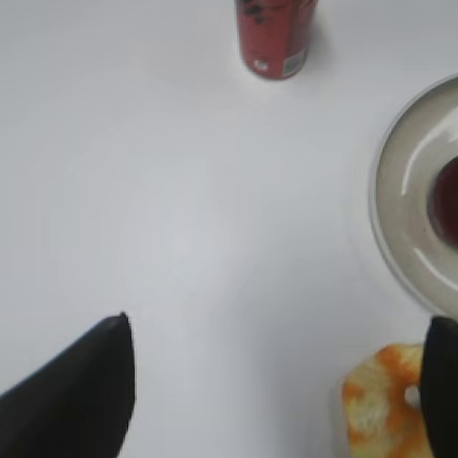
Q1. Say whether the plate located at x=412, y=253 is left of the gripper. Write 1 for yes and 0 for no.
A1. 0

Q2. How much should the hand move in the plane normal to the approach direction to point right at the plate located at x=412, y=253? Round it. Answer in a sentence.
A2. It's 4 inches to the right and 4 inches down in the gripper's frame.

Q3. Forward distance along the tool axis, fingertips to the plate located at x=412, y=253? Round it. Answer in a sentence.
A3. That'd be 11 inches.

